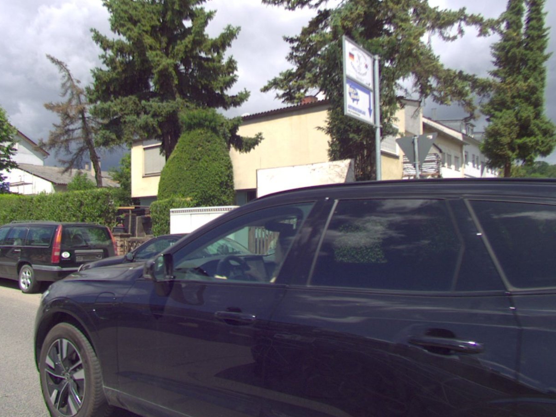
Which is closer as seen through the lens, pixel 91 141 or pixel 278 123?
pixel 91 141

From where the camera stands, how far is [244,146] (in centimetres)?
1645

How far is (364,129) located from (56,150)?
1201 centimetres

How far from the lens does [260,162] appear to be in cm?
2148

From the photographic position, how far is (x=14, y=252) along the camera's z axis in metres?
8.72

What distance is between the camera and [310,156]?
20021 mm

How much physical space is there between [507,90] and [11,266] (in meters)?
13.4

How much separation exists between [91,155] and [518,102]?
17278 mm

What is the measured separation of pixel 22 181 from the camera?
34648 mm

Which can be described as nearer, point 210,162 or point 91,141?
point 210,162

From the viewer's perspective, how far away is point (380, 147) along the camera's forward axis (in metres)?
9.24

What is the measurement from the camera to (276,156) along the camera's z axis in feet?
69.0

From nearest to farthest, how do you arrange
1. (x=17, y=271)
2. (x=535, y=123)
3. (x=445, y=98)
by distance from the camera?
(x=17, y=271) < (x=445, y=98) < (x=535, y=123)

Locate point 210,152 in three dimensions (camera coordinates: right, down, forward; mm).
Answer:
(-1778, -1424, 11906)

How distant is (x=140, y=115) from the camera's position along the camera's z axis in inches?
596

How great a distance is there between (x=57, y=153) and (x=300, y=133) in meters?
10.2

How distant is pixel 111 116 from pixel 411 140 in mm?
9154

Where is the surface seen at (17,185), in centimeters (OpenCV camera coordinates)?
(-2135, -184, 3525)

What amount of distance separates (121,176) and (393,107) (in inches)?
927

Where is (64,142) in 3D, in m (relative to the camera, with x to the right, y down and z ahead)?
(-7.95, -2.40, 16.21)

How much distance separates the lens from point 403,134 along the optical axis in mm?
10631

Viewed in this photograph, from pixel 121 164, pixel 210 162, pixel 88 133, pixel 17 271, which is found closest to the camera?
pixel 17 271

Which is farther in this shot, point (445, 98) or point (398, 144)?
point (445, 98)
